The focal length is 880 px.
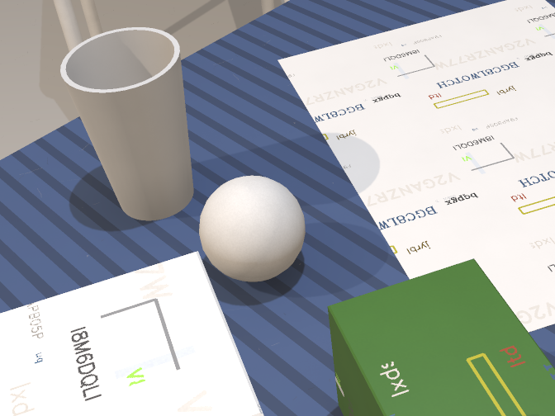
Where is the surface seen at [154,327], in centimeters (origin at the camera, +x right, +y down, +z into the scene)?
(-3.3, 3.3, 23.9)

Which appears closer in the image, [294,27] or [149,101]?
[149,101]

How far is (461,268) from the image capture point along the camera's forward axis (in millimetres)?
372

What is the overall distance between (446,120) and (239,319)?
0.204 meters

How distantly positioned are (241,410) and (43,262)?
1.053 ft

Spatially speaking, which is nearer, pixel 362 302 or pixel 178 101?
pixel 362 302

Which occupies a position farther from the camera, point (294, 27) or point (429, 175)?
point (294, 27)

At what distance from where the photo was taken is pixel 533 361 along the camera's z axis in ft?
1.090

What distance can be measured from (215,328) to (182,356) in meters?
0.012

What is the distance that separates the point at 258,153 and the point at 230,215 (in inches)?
4.99

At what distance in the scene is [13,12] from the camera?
2.235 meters

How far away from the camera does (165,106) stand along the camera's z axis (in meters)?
0.474

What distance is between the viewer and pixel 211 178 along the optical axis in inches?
21.64

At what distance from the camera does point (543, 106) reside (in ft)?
1.860

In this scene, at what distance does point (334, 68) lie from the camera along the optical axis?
2.058 ft

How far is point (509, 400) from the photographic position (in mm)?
320

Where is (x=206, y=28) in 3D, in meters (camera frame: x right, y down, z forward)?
(-0.166, -0.423, 2.064)
